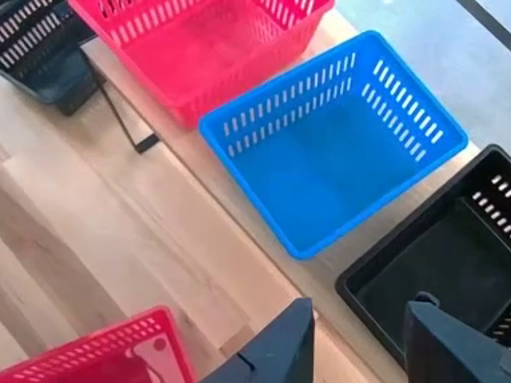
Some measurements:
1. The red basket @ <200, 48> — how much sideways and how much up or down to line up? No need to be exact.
110 millimetres left and 80 millimetres up
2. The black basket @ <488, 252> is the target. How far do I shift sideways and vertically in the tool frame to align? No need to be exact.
122 millimetres right and 72 millimetres down
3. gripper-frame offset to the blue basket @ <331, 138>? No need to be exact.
1 millimetre left, 12 millimetres up and 260 millimetres forward
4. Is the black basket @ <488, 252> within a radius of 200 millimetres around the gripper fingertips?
no
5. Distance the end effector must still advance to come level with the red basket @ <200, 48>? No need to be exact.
297 millimetres
